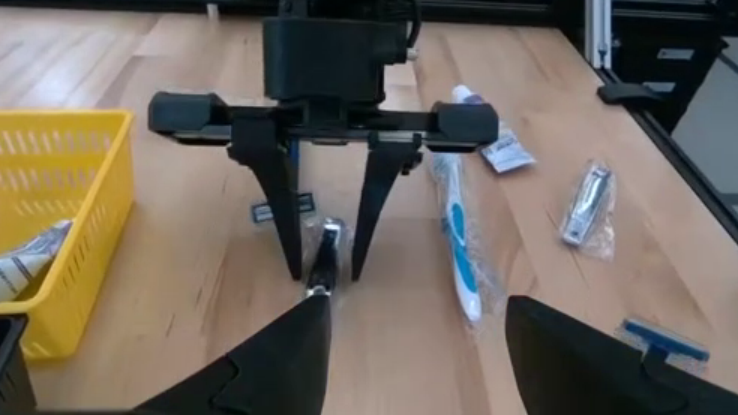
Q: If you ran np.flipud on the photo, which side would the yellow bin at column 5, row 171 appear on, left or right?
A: left
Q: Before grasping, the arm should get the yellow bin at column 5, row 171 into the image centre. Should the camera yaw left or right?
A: left
